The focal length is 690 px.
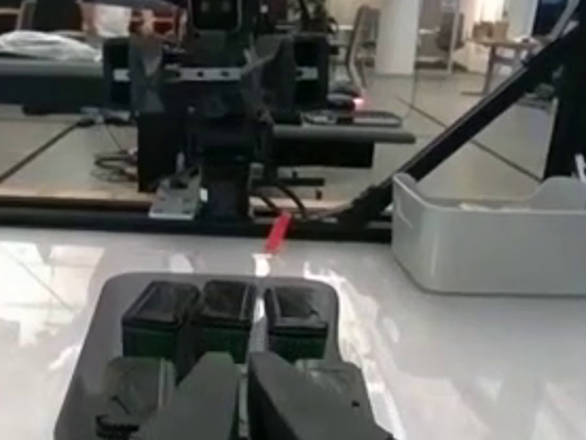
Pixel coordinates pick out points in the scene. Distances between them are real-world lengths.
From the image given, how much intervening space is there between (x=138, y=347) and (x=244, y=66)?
0.285 metres

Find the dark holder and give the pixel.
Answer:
(206,343)

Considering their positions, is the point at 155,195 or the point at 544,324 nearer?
the point at 544,324

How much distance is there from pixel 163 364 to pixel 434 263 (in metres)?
0.381

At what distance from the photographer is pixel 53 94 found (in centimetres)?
105.9

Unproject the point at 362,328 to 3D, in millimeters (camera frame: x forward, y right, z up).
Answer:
(563, 53, -88)

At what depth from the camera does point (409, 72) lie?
4.439 m

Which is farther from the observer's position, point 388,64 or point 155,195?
point 388,64

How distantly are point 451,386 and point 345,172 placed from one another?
2.219 ft

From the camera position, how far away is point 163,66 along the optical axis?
57.0 centimetres

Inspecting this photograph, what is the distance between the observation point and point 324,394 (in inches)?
3.49

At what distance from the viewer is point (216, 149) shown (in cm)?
73.5

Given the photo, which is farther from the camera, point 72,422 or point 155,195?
point 155,195

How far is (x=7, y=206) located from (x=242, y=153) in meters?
0.286

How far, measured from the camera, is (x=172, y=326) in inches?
13.53

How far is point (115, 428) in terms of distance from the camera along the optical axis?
0.826 feet

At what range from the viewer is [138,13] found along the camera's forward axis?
116.3cm

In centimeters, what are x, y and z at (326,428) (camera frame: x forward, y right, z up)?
(7.8, 0.4, -2.4)
